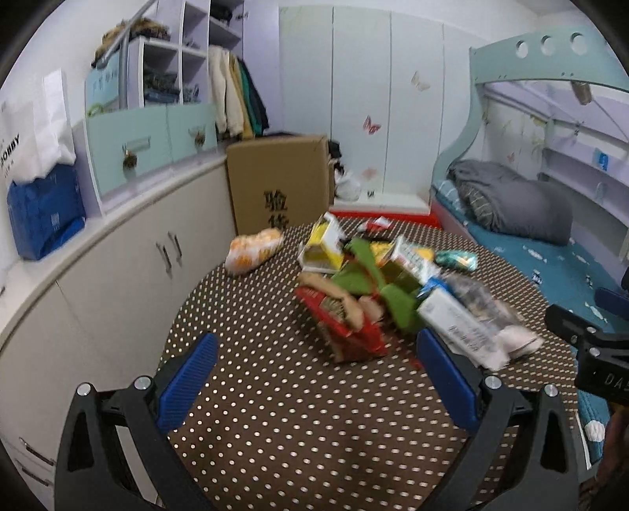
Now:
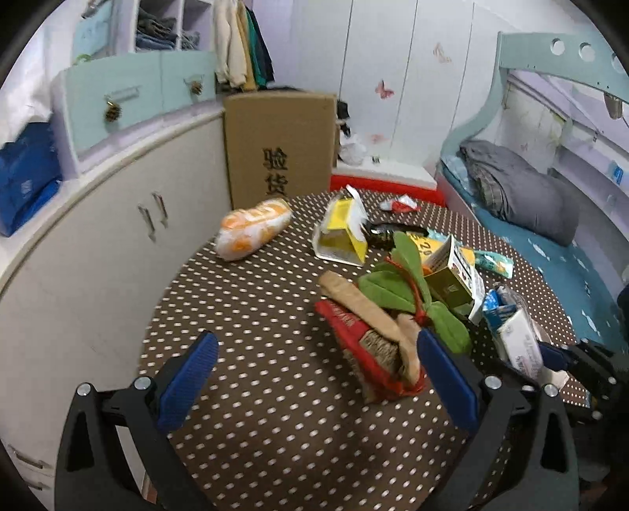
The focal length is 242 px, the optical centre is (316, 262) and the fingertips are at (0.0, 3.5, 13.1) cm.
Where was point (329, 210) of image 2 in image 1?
[312, 232]
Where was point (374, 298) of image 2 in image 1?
[341, 287]
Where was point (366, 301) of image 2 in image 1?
[329, 282]
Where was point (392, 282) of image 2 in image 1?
[354, 274]
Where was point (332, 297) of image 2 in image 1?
[305, 284]
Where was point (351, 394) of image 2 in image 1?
[326, 357]
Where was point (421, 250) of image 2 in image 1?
[381, 251]
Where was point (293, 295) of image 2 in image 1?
[284, 294]
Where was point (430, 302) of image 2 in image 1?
[383, 285]
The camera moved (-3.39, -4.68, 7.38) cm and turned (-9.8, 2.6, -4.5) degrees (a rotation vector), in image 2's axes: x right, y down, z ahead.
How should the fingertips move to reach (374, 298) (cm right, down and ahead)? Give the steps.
Same point in image 1: (341, 287)
Lens distortion: small
Corrected for the turn = (341, 287) rotated by (9.8, -2.6, 4.5) degrees = (329, 247)
Shift in y = 247 − 298 = -51 px
Pixels from centre = 247 − 262 = -15 px
Depth = (focal length × move down − pixels from centre × move ahead) ÷ shift = (242 × (-4.68) − (-15) × 7.38) ÷ (-51) = (-1132.56 − (-110.7)) ÷ (-51) = -1021.86 ÷ (-51) = 20.0 cm
Right of the camera ≈ 4.9 cm
Down from the camera ≈ 3.1 cm
From the fingertips = (right, down, depth) − fingertips = (4.9, 3.1, 20.0) − (0.0, 3.5, 13.1) = (4.9, -0.4, 6.9) cm
Between the fingers? no
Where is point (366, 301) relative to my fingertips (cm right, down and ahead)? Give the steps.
Same point in image 1: (329, 282)
Lens distortion: small
Corrected for the turn = (329, 282) rotated by (9.8, -2.6, 4.5) degrees = (318, 241)
Shift in y = 241 − 301 = -60 px
Pixels from centre = 241 − 262 = -21 px
Depth = (focal length × move down − pixels from centre × move ahead) ÷ shift = (242 × (-4.68) − (-21) × 7.38) ÷ (-60) = (-1132.56 − (-154.98)) ÷ (-60) = -977.58 ÷ (-60) = 16.3 cm
Right of the camera = (x − centre x) × depth ÷ focal length = (366 − 316) × 16.3 ÷ 242 = 3.4 cm
Down from the camera = (y − centre y) × depth ÷ focal length = (301 − 262) × 16.3 ÷ 242 = 2.6 cm
From the fingertips = (right, down, depth) − fingertips = (3.4, 2.6, 16.3) − (0.0, 3.5, 13.1) = (3.4, -0.9, 3.2) cm
Between the fingers? no
